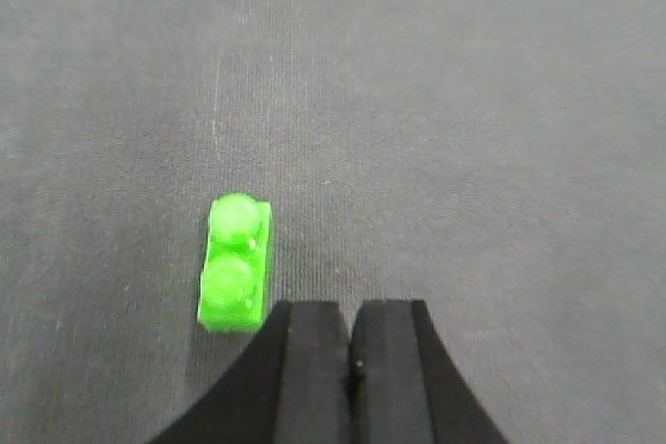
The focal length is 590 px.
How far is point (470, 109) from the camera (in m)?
0.389
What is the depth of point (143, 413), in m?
0.305
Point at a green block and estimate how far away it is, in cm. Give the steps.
Position in the image: (235, 272)
Opposite edges: (231, 329), (241, 195)
Size in the image = √((241 − 231)² + (329 − 195)²) = 134 px
Actual size ≈ 7.1 cm
Distance from the camera = focal length × actual size ÷ size in the image = 590 × 7.1 ÷ 134 = 31.3 cm
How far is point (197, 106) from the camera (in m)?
0.380
